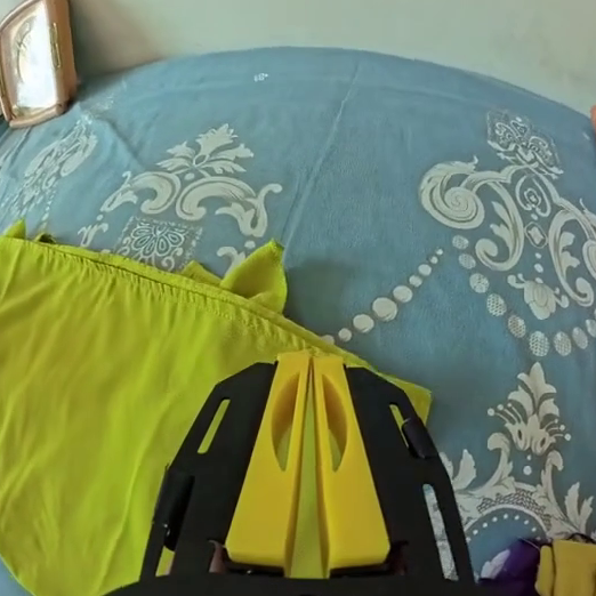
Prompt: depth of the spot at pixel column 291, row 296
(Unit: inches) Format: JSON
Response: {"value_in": 15.2}

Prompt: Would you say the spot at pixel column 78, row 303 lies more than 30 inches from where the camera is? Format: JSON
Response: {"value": false}

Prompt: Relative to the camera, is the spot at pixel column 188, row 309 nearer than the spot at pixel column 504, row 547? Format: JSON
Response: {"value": false}

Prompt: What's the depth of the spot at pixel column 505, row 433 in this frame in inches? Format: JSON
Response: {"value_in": 10.6}

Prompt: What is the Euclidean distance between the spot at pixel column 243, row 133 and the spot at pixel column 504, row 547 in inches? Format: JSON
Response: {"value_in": 28.0}

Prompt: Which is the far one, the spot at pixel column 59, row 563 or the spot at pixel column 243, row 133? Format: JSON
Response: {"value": "spot at pixel column 243, row 133"}

